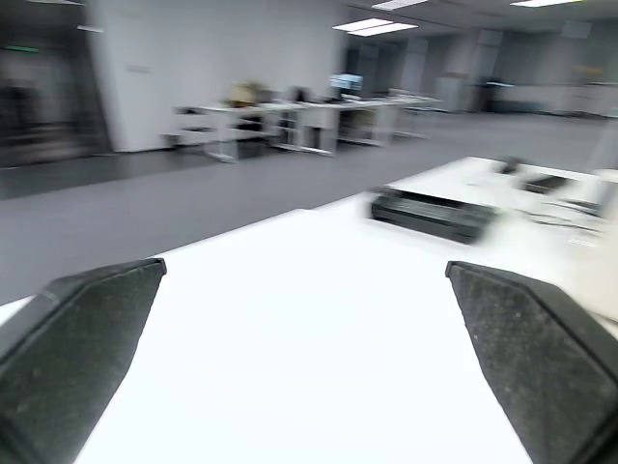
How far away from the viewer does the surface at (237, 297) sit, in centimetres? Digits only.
41.2
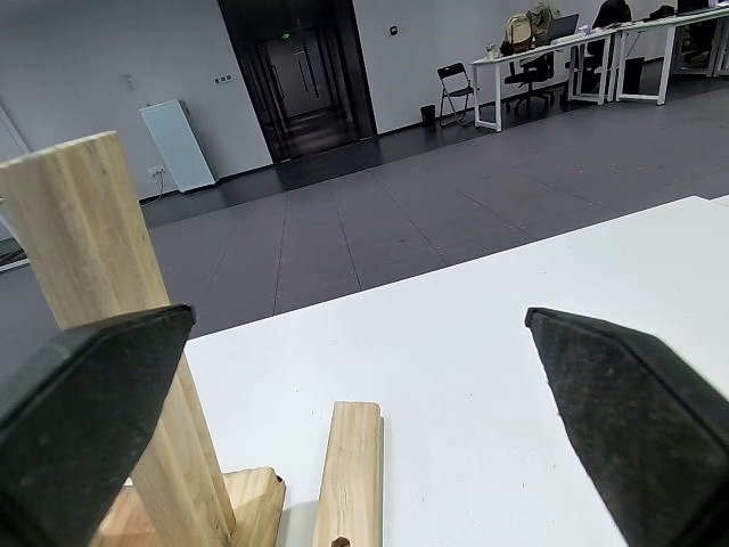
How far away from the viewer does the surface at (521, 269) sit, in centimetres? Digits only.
40.0
